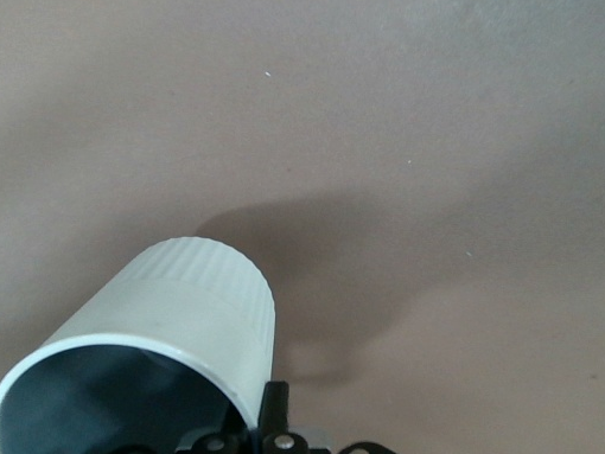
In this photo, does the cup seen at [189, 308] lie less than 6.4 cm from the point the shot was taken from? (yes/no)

no

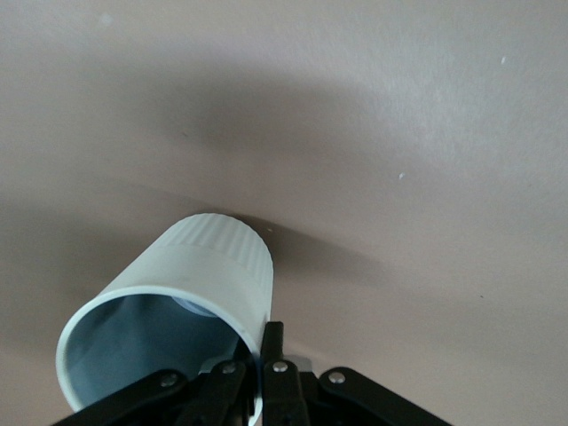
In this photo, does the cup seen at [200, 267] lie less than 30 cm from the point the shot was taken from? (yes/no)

yes

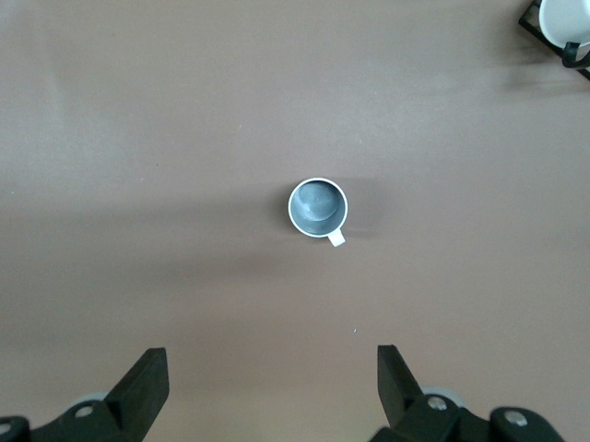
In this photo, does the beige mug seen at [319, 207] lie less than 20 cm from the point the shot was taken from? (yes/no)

no

